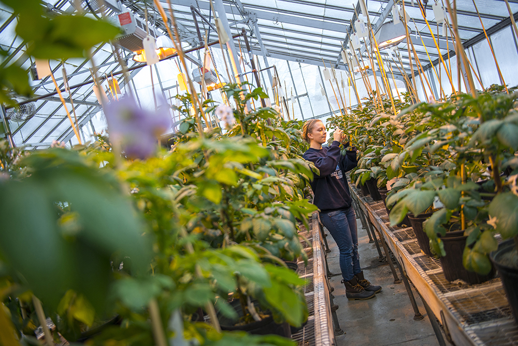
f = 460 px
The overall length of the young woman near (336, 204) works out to 5 feet.
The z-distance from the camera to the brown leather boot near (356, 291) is 13 feet.
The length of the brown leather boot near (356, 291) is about 1 foot.
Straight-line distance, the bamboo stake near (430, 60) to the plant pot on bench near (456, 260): 5 feet.
